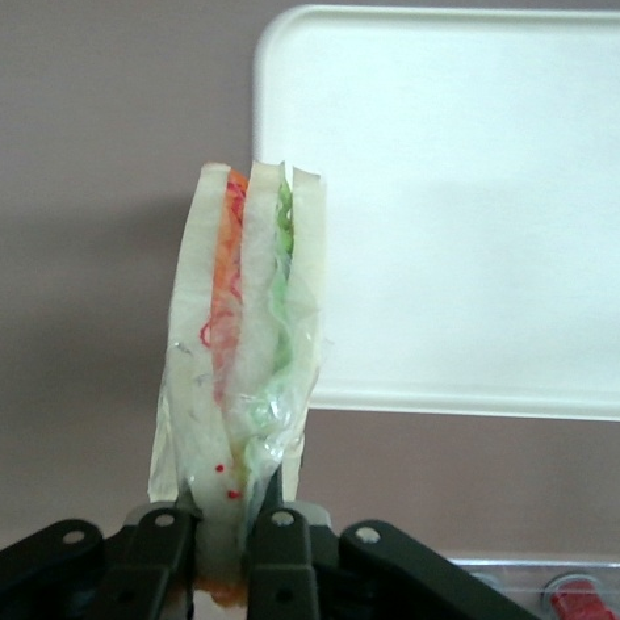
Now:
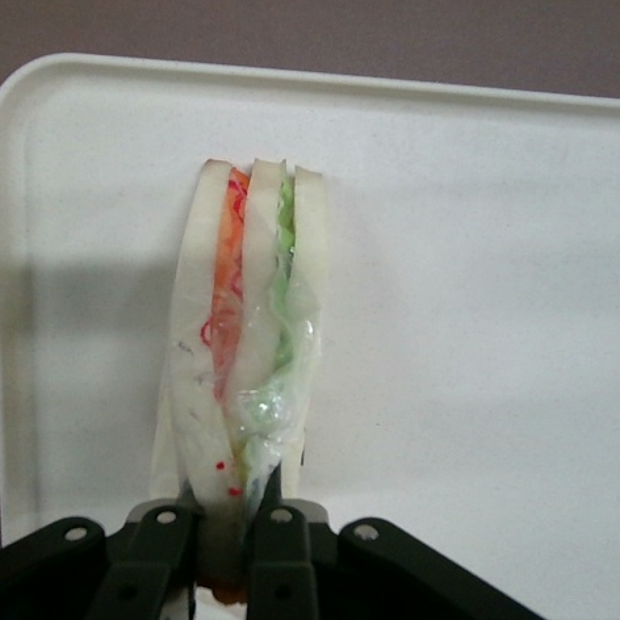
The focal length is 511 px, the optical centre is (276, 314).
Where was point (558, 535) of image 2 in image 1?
[613, 331]
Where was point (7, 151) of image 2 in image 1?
[265, 70]
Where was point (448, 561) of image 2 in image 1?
on the gripper
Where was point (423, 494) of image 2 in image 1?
[519, 300]
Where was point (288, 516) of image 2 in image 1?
on the gripper
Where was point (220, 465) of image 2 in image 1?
moved
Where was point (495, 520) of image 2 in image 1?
[568, 320]
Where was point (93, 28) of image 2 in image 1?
out of view
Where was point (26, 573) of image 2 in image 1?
on the gripper
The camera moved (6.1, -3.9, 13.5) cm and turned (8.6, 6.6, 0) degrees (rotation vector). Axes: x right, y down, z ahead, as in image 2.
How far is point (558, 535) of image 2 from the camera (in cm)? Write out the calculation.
In image 1: (613, 331)
Lens distortion: small
Without the rotation = (613, 331) rotated by (-8.6, -6.6, 0) degrees = (539, 405)
Shift in y = 405 − 535 = -130 px
Pixels from centre = 405 − 314 = 91 px
Depth = (focal length × move down − pixels from centre × move ahead) ÷ shift = (511 × (-3.9) − 91 × 13.5) ÷ (-130) = (-1992.9 − 1228.5) ÷ (-130) = -3221.4 ÷ (-130) = 24.8 cm
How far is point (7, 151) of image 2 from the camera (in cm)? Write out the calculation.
In image 1: (265, 70)
Lens distortion: small
Without the rotation = (265, 70) rotated by (-8.6, -6.6, 0) degrees = (208, 157)
Shift in x = 208 − 7 = 201 px
Pixels from centre = 208 − 276 = -68 px
Depth = (focal length × move right − pixels from centre × move ahead) ÷ shift = (511 × 6.1 − (-68) × 13.5) ÷ 201 = (3117.1 − (-918)) ÷ 201 = 4035.1 ÷ 201 = 20.1 cm
